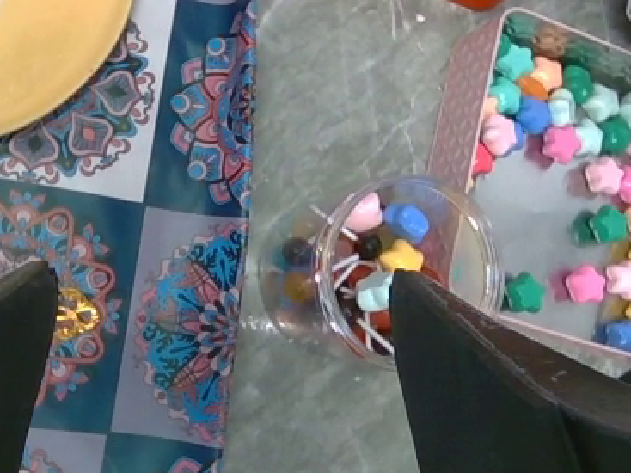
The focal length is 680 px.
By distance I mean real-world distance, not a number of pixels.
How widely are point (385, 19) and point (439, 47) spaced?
1.50 inches

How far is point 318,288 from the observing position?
1.049ft

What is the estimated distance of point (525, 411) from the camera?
83 mm

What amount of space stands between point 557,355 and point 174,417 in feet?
0.892

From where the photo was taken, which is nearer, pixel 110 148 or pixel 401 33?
pixel 110 148

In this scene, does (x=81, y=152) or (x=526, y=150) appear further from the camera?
(x=526, y=150)

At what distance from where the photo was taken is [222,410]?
34.2 cm

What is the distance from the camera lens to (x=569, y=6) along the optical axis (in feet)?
1.491

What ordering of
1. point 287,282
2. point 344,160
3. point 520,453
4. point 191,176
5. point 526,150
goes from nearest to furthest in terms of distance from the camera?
point 520,453, point 287,282, point 191,176, point 344,160, point 526,150

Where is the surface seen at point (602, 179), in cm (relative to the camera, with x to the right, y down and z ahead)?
(17.5, -3.5, 42.8)

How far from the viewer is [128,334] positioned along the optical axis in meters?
0.338

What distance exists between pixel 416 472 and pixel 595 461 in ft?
1.125

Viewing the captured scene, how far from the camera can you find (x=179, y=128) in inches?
13.99

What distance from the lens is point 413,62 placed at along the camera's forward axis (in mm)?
410

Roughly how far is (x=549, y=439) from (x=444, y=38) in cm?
37.6

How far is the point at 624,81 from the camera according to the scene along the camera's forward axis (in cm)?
44.0

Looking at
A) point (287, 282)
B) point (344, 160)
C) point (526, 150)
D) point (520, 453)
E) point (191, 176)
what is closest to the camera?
point (520, 453)

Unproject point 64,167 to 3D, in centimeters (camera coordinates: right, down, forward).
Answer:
(-12.8, -3.5, 33.2)

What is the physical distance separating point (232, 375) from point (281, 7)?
0.208 m

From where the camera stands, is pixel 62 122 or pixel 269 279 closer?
pixel 62 122

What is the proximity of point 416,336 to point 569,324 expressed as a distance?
1.093 ft

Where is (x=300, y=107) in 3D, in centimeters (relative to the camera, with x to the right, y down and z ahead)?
(-0.9, -7.4, 38.2)

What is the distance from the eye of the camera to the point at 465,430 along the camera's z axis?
0.103 meters
